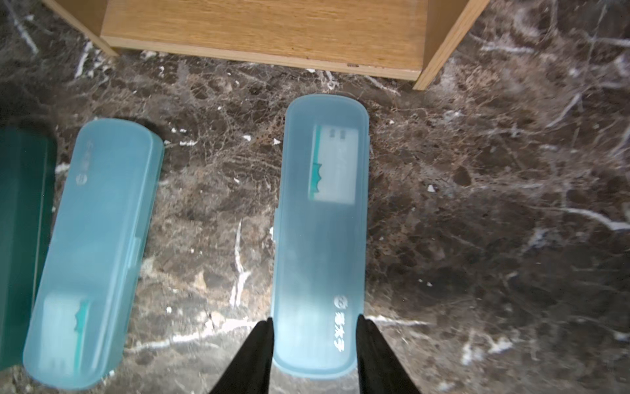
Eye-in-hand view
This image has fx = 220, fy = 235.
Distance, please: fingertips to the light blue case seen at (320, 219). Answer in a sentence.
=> The Euclidean distance from the gripper fingertips to the light blue case seen at (320, 219) is 9.7 centimeters.
